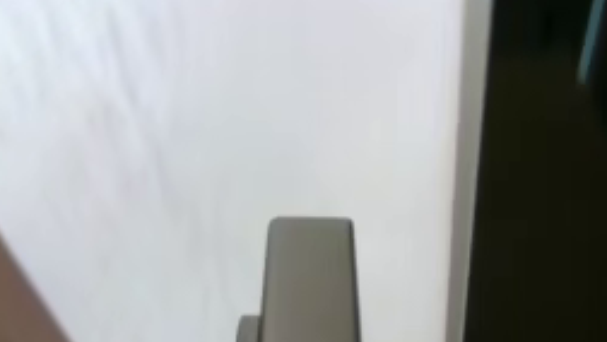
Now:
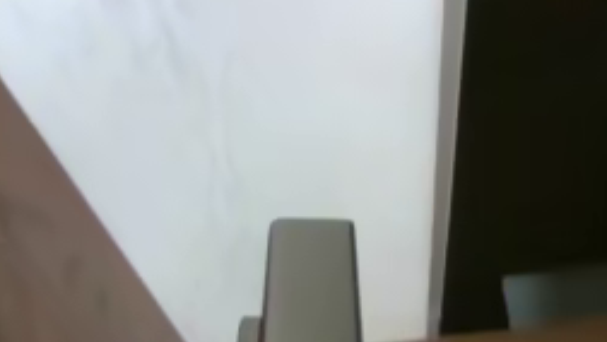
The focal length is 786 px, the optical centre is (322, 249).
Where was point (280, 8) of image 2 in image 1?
[281, 132]
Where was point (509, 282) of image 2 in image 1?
out of view
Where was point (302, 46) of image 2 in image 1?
[303, 174]
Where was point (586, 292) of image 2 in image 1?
out of view
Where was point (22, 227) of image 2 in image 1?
out of view
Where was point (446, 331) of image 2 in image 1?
out of view
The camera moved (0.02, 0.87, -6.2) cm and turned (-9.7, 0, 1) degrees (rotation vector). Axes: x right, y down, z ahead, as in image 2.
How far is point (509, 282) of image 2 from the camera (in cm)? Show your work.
Match in image 1: out of view, so can't triangulate
Depth by eye ≈ 130.4 cm
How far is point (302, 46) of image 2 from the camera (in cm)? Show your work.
Match in image 1: (303, 174)
Lens distortion: small
Corrected for the turn = (303, 174) rotated by (9.7, 0, -1) degrees = (300, 37)
Shift in y = 37 - 46 = -9 px, too small to triangulate
Depth by eye ≈ 63.1 cm
